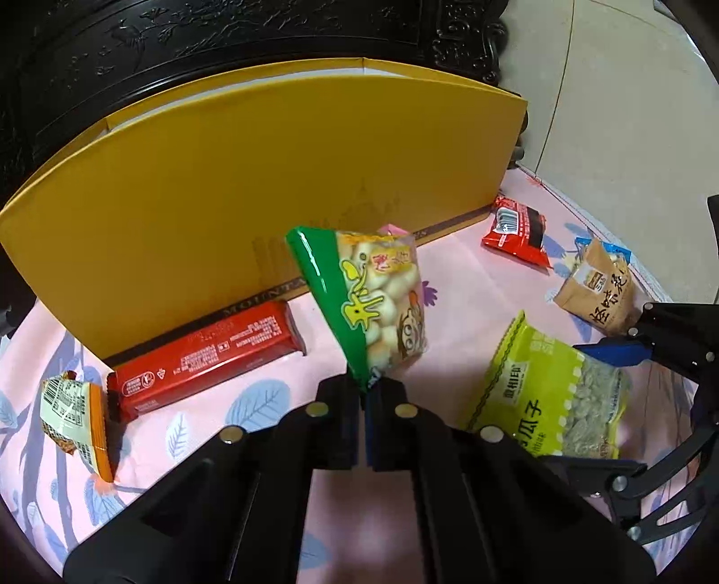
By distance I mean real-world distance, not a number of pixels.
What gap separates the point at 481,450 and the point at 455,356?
8.0 centimetres

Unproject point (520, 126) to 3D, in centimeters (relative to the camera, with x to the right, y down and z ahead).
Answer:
(12.4, -12.2, 15.9)

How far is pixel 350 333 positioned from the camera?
0.091 meters

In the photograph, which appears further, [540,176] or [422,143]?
[540,176]

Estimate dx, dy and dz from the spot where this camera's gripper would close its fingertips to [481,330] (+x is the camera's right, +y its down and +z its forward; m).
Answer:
(0.072, -0.008, 0.019)

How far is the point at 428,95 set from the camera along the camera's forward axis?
0.106 meters

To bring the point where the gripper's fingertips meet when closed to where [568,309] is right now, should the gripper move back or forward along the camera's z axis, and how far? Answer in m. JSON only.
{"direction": "forward", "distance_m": 0.029}

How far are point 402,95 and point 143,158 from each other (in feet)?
0.347

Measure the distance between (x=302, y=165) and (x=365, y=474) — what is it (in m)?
0.131

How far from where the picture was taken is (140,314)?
10.0 centimetres

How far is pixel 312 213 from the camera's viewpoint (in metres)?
0.122

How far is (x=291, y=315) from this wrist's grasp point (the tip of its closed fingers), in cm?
4.6

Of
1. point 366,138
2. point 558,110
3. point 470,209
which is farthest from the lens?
point 558,110

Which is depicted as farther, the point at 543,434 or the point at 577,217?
the point at 577,217

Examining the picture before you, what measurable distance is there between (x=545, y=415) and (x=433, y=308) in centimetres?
8.9

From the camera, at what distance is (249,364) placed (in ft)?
0.408

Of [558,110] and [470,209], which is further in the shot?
[558,110]

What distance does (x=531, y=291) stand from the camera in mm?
172

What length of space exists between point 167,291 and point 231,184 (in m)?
0.057

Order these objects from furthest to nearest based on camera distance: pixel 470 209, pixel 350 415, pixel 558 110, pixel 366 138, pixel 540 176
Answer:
pixel 540 176 → pixel 558 110 → pixel 470 209 → pixel 366 138 → pixel 350 415

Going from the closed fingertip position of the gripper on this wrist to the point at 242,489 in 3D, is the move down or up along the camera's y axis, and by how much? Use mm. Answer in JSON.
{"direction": "down", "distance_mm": 18}

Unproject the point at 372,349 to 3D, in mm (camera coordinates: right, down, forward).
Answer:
(5, 22, 94)

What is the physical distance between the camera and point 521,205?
0.213 metres

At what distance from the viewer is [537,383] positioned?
10.9 centimetres

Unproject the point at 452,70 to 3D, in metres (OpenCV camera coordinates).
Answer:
(0.142, -0.329, 0.310)

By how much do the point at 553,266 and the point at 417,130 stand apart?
0.165m

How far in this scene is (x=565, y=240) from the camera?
0.730ft
